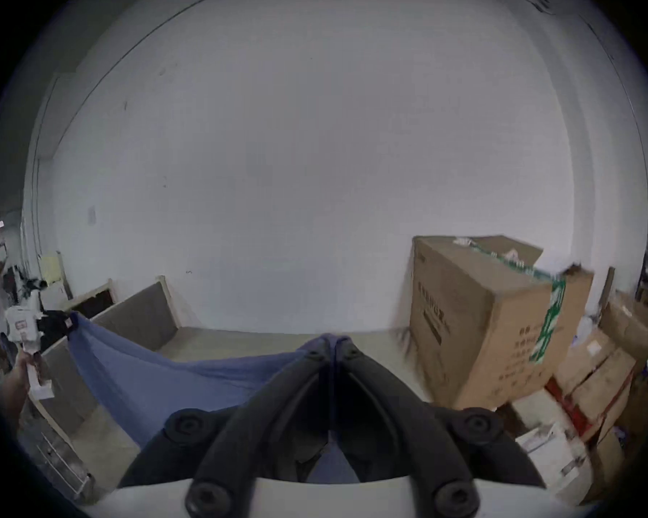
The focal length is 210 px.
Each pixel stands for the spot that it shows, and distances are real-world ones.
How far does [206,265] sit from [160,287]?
0.426 metres

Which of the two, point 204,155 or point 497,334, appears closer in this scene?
point 497,334

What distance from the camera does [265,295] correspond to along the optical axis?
3.494ft

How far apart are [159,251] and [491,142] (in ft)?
6.732

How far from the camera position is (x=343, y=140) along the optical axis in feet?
2.688

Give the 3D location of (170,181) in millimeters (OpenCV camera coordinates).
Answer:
(-916, -457, 943)

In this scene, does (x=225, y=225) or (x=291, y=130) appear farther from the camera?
(x=225, y=225)

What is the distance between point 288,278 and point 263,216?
33.3 cm

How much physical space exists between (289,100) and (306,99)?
0.272ft

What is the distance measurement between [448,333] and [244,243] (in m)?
0.975

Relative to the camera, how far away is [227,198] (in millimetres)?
942

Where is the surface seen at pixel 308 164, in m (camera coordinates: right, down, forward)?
(-0.074, -0.430, 0.865)

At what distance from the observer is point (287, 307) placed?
1.067 m

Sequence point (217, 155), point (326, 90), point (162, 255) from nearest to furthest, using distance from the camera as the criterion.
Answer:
point (326, 90)
point (217, 155)
point (162, 255)

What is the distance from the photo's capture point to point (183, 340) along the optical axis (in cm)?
103.5

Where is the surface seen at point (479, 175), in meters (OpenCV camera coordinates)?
(0.762, -0.410, 0.766)

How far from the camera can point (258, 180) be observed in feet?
2.968

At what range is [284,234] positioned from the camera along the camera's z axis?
96.4cm

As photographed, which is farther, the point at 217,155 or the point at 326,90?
the point at 217,155

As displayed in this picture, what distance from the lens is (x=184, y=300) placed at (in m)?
1.148

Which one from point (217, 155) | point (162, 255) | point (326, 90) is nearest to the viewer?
point (326, 90)

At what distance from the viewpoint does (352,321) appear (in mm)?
1053

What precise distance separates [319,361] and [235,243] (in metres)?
1.030
